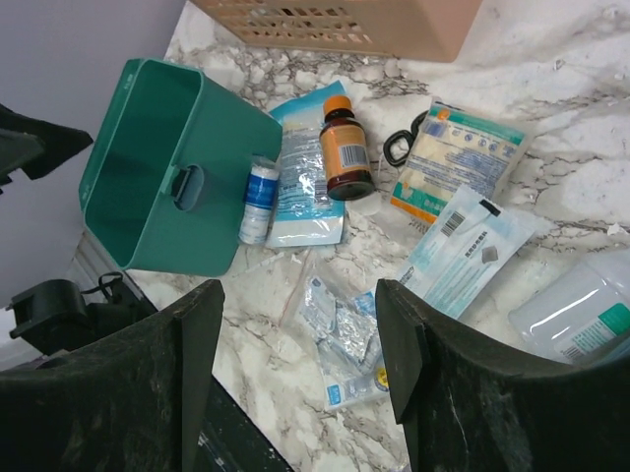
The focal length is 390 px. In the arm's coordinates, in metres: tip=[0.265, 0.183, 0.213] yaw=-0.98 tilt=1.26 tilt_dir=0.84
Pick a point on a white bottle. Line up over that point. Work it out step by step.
White bottle: at (581, 312)
Where the gripper would land: (461, 317)
Error right in the picture ≈ 0.081 m
Error up in the picture ≈ -0.005 m
Picture right, in the arm's axes = (cos(yaw), sin(yaw)) = (cos(-0.98), sin(-0.98)) = (0.557, -0.830)
Picture up, in the arm's axes = (-sin(yaw), cos(yaw)) = (0.830, 0.557)
Move = error right · picture right + error up · picture up = 0.081 · (0.557, -0.830) + (-0.005) · (0.830, 0.557) = (0.041, -0.070) m
New position = tip + move = (0.265, 0.183) + (0.041, -0.070) = (0.306, 0.113) m
Length of the move = √(0.041² + (-0.070)²) = 0.081 m
Lined up before the move (within 0.02 m)? 0.081 ≥ 0.02, so no
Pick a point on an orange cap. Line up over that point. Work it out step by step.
Orange cap: at (338, 102)
Where the gripper would land: (461, 317)
Error right in the picture ≈ -0.081 m
Error up in the picture ≈ 0.207 m
Picture right, in the arm's axes = (cos(yaw), sin(yaw)) = (cos(-0.98), sin(-0.98)) = (0.557, -0.830)
Picture up, in the arm's axes = (-sin(yaw), cos(yaw)) = (0.830, 0.557)
Move = error right · picture right + error up · picture up = -0.081 · (0.557, -0.830) + 0.207 · (0.830, 0.557) = (0.127, 0.183) m
New position = tip + move = (0.265, 0.183) + (0.127, 0.183) = (0.392, 0.366) m
Length of the move = √(0.127² + 0.183²) = 0.223 m
Lined up before the move (within 0.02 m)? 0.223 ≥ 0.02, so no
